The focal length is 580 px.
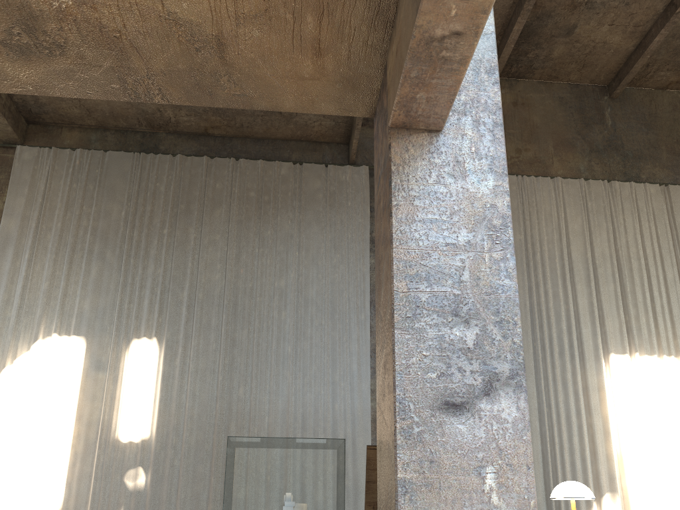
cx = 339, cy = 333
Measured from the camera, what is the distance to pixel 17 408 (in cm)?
1102

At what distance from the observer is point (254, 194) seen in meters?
12.8

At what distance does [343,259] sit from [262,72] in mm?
8646

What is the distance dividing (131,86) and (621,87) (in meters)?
14.0

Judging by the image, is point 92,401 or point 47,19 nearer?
point 47,19

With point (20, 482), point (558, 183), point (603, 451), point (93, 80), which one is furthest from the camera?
point (558, 183)

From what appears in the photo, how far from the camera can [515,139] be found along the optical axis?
1402 cm

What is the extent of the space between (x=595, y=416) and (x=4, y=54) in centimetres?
1152

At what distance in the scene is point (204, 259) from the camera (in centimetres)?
1217

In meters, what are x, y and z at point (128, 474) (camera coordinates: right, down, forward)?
(-3.91, 2.60, 10.78)

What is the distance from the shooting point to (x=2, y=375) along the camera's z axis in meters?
11.1

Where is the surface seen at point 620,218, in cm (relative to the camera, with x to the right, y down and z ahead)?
(646, -266, 1343)

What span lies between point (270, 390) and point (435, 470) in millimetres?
8786

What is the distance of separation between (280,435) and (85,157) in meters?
7.39

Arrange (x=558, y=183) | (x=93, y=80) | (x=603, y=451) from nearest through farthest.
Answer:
(x=93, y=80) < (x=603, y=451) < (x=558, y=183)

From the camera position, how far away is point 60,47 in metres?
3.65

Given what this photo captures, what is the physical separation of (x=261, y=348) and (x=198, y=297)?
1685mm

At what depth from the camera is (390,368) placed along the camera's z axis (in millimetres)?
3160

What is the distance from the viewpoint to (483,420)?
9.98 ft

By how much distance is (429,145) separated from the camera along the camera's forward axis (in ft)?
11.6

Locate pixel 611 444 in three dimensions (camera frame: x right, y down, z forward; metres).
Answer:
(5.46, 2.23, 11.75)

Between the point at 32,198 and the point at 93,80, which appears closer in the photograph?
the point at 93,80

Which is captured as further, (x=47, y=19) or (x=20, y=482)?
(x=20, y=482)
